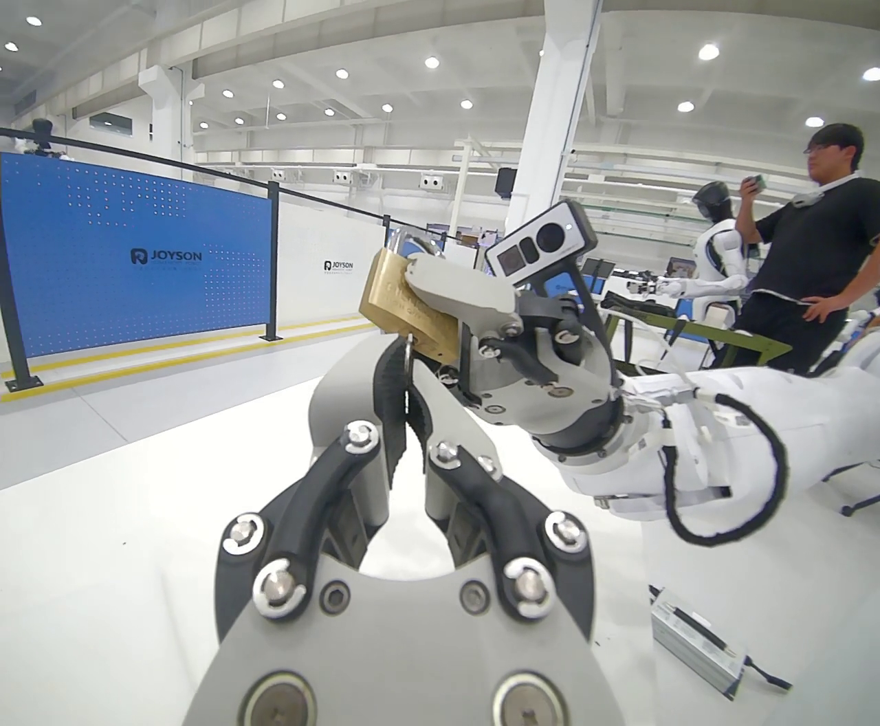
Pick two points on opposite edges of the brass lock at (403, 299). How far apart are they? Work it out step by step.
Actual span ≈ 4.4 cm
Edge pixels: (368, 278), (458, 334)
Span in the image = sqrt((458 - 368)^2 + (334 - 278)^2) = 106 px
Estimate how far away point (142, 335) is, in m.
1.85
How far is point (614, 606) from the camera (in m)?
0.31
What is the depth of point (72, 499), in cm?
30.4
